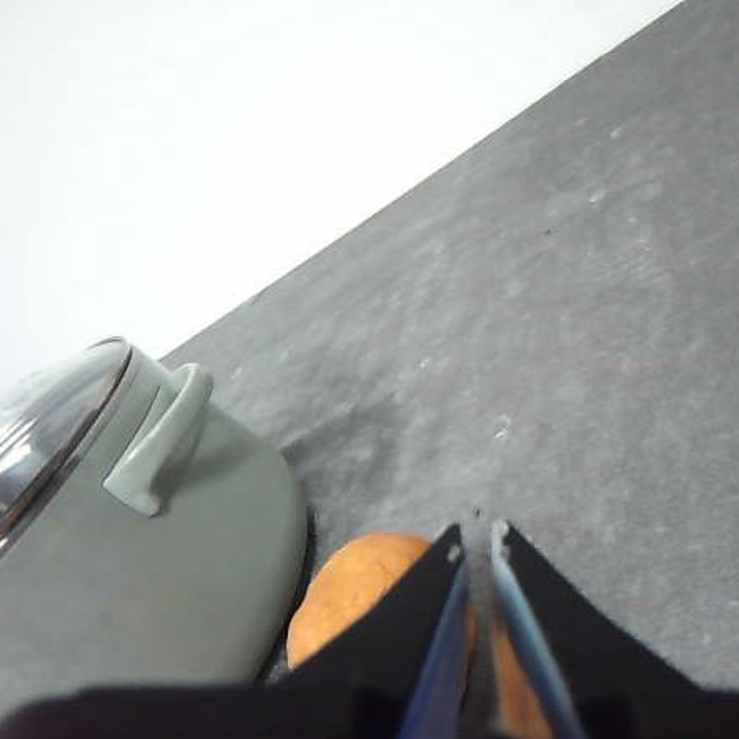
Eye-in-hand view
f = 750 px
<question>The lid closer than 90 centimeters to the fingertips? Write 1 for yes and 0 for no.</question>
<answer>1</answer>
